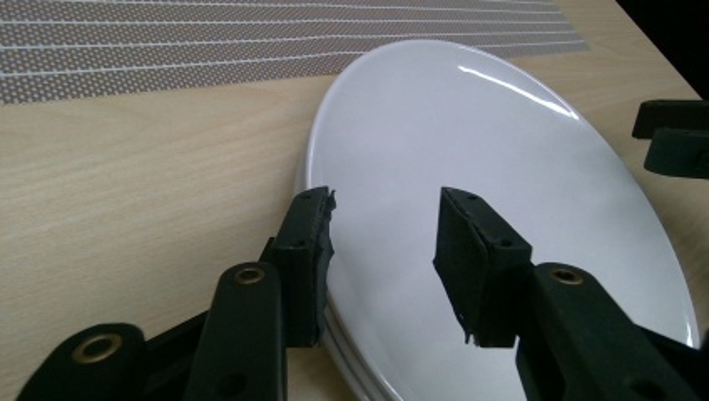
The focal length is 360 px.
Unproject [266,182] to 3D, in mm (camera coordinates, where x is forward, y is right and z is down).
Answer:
(151, -37, -7)

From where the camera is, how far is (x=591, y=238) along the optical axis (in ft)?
0.675

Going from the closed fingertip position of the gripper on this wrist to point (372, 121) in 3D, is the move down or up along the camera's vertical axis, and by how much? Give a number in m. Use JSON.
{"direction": "up", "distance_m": 0.044}

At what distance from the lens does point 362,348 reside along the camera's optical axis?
0.303 ft

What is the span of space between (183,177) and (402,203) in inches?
3.58

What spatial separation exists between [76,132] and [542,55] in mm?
329

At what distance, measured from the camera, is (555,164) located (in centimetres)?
21.3

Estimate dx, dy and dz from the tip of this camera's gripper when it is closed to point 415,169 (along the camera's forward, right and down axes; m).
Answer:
(0.061, 0.020, -0.022)

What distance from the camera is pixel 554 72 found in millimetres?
301

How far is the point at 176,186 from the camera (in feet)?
0.444

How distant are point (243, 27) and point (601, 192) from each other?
0.729ft

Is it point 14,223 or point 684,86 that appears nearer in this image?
point 14,223

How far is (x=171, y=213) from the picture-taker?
5.14 inches

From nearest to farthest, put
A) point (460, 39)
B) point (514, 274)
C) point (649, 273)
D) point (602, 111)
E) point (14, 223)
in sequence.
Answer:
point (514, 274)
point (14, 223)
point (649, 273)
point (460, 39)
point (602, 111)

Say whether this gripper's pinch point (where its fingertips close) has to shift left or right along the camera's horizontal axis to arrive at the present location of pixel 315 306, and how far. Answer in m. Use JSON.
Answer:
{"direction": "left", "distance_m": 0.018}

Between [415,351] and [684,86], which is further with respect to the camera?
[684,86]

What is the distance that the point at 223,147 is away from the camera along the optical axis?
15.0 centimetres

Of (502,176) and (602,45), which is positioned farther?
(602,45)

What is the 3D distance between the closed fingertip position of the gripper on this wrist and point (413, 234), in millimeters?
50

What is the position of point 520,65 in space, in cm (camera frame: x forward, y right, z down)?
(28.2, 13.0, -10.5)

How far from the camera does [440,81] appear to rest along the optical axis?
0.625 feet

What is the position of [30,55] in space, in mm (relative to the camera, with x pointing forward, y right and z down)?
(135, -121, -54)

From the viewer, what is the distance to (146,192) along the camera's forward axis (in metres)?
0.130

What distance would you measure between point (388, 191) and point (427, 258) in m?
0.034

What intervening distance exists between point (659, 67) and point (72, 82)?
54.5cm

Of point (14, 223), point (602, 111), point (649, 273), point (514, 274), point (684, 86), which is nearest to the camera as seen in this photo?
point (514, 274)

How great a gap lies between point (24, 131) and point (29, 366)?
0.077 metres
